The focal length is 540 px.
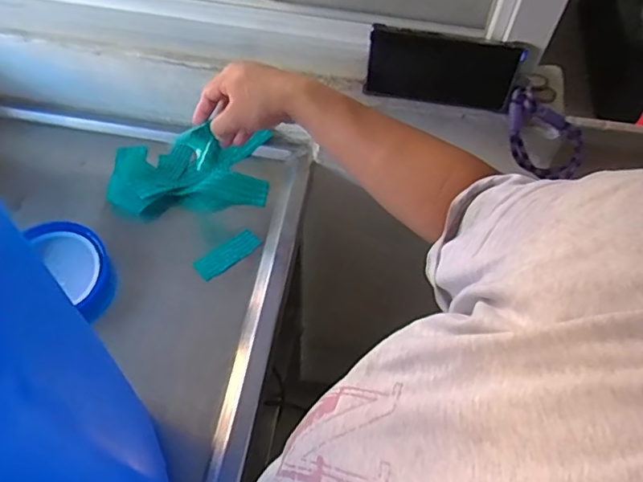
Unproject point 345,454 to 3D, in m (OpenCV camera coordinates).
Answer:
(0.011, 0.101, 0.255)

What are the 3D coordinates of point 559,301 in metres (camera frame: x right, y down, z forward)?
(0.103, 0.026, 0.236)

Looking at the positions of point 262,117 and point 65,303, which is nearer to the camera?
point 65,303

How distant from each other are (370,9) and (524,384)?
0.569m

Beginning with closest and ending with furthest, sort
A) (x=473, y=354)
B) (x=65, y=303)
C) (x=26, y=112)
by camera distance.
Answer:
1. (x=473, y=354)
2. (x=65, y=303)
3. (x=26, y=112)

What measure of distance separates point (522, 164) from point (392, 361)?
444mm

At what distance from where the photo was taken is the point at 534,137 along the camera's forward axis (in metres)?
0.636

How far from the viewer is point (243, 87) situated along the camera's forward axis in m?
0.525

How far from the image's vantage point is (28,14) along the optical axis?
2.175 ft

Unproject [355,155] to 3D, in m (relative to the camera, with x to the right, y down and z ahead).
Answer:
(0.032, -0.079, 0.500)

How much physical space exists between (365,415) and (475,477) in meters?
0.064

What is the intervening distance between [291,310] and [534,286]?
2.557 ft

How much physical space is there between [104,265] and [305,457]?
437mm

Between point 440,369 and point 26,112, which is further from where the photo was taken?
point 26,112

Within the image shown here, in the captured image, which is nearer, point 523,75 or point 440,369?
point 440,369

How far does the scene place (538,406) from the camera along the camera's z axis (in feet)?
0.686

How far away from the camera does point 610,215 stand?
0.249 m

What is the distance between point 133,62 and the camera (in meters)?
0.688

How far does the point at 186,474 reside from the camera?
526 mm

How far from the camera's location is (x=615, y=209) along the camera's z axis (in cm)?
25.1

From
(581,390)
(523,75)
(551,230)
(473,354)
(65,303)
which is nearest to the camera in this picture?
(581,390)

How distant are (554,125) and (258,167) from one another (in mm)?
379

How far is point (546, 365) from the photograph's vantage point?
0.222m
